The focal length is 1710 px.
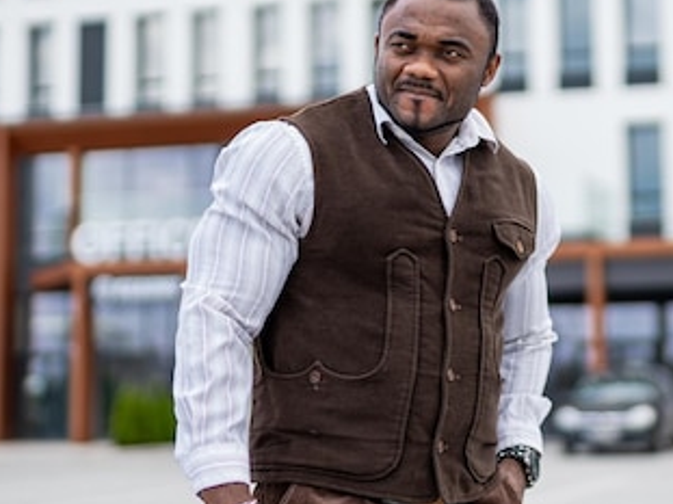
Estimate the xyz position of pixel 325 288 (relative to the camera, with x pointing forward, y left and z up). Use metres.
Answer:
(2.96, 0.02, -0.06)

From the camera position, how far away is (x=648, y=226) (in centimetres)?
3768

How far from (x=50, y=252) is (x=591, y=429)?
1501cm

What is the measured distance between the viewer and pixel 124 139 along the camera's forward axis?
38.8m

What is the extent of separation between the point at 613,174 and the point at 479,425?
1405 inches

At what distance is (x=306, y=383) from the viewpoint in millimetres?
2940

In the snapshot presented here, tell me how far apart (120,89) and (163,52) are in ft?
4.59

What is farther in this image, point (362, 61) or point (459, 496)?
point (362, 61)

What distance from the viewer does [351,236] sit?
2.95m

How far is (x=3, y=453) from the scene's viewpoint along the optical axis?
33321 mm

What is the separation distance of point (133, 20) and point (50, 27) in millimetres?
2227

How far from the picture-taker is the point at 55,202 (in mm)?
39404

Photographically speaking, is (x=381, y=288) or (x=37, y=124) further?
(x=37, y=124)

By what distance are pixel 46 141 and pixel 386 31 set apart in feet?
120

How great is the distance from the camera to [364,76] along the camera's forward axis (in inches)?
1571

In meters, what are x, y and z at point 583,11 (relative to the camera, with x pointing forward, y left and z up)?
(39.00, -5.66, 5.53)

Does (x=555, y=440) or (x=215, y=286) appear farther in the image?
(x=555, y=440)

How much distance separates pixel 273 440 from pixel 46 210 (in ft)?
121

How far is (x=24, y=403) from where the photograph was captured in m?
39.4

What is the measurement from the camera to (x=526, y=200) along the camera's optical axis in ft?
10.8

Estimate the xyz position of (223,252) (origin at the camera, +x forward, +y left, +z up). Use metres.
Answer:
(2.86, 0.19, 0.00)
